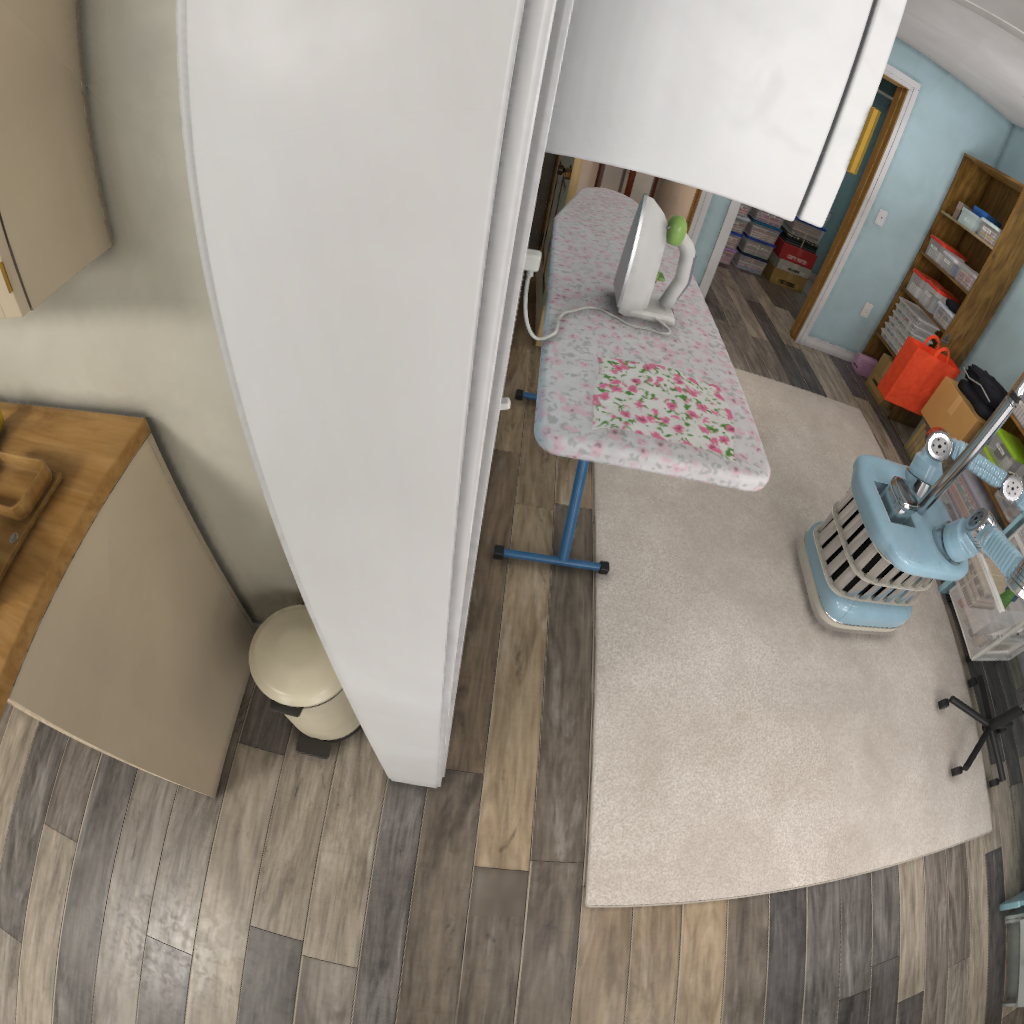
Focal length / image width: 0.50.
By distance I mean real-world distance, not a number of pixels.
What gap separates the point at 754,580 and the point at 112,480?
1964 mm

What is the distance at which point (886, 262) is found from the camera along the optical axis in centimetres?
255.4

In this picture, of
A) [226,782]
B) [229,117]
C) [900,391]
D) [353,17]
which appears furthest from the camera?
[900,391]

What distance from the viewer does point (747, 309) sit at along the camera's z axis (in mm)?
3364

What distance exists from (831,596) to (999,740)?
128.7 centimetres

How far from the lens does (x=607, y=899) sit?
3.521 feet

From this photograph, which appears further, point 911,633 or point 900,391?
point 900,391

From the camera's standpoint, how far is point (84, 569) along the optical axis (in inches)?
23.92

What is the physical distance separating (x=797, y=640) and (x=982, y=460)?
988 mm

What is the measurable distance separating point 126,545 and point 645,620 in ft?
4.819

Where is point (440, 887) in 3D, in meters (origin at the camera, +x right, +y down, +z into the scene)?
(-0.181, 0.951, 1.056)

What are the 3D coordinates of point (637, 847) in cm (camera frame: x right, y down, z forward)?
(34.3, 91.6, 117.2)

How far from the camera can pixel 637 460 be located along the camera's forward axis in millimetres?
728

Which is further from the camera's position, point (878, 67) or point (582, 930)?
point (582, 930)

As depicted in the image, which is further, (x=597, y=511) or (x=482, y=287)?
(x=597, y=511)

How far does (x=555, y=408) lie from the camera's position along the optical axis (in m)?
0.754

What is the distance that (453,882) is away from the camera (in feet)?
3.509

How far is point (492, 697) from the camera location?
1.414 metres

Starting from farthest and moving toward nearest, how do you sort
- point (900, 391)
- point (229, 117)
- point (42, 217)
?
point (900, 391), point (42, 217), point (229, 117)

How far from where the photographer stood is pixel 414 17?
0.108 m

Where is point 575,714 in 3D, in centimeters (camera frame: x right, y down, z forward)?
(18.5, 58.8, 141.1)

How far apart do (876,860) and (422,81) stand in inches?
81.43

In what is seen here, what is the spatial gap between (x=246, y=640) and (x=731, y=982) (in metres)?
1.701
